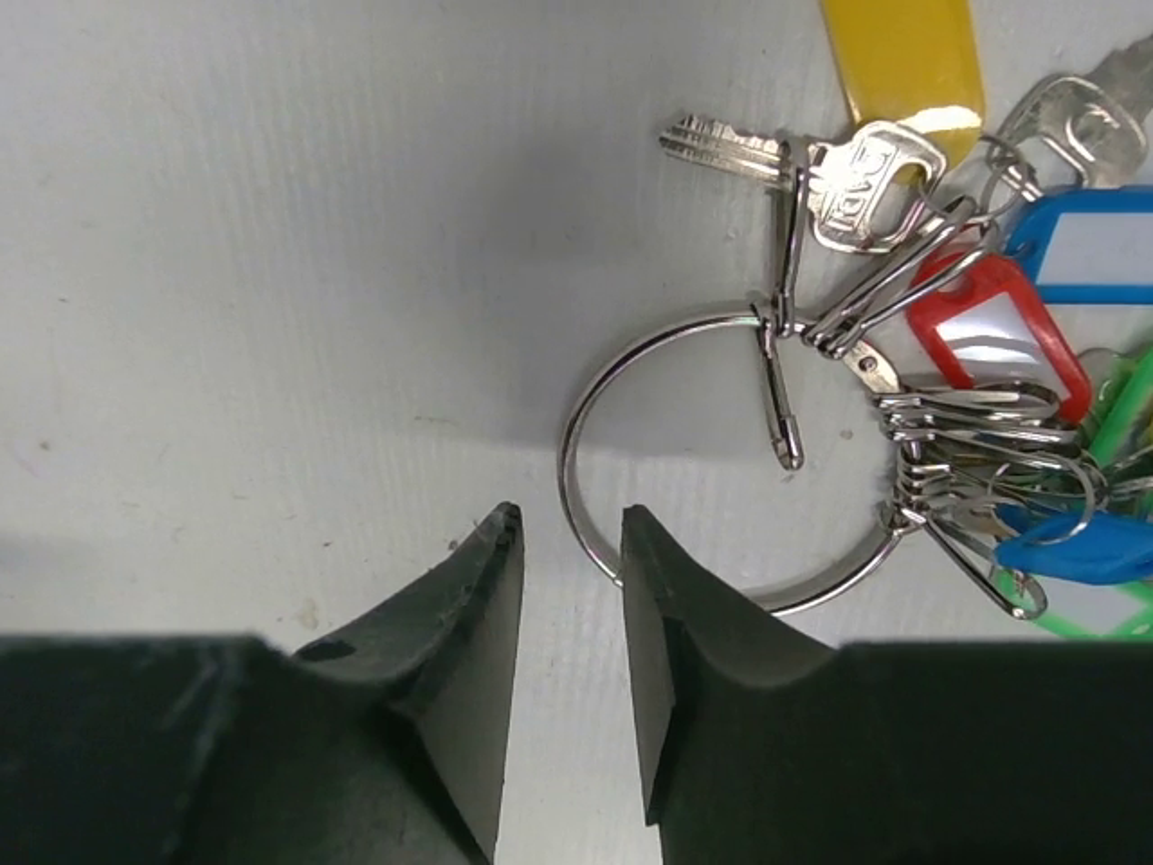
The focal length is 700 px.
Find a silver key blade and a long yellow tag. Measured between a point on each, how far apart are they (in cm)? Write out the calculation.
Silver key blade: at (694, 139), depth ≈ 13.6 cm
Long yellow tag: at (907, 54), depth ≈ 12.5 cm
Difference across the image ≈ 3.8 cm
Depth difference = 13.6 − 12.5 = 1.1 cm
Straight-line distance = √(difference across the image² + depth difference²) = √(3.8² + 1.1²) = 4.0 cm
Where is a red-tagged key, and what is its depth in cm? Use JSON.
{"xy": [986, 328], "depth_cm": 14.4}
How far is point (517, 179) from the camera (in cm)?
14.2
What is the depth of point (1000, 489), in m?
0.156
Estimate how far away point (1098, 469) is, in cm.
14.9
